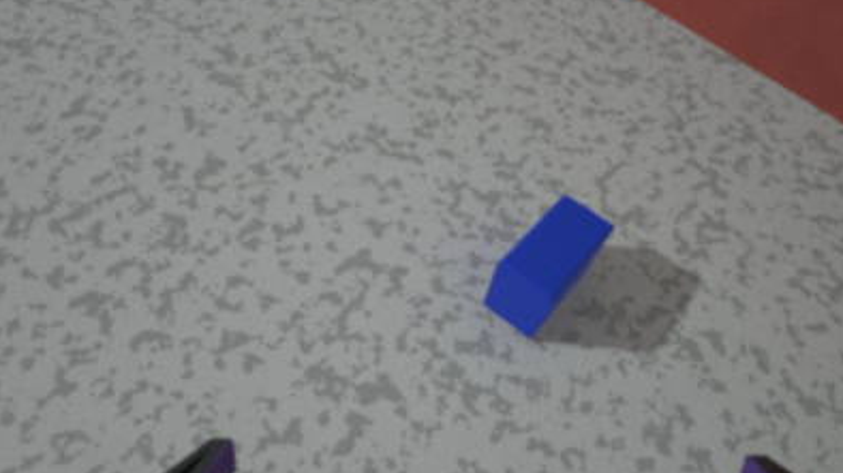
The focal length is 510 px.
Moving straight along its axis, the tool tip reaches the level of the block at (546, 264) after 7 cm.
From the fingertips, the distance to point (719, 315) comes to 14 cm.
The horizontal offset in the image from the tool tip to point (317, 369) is 5 cm left.
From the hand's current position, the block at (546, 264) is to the right.
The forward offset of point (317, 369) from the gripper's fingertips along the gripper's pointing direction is 7 cm.
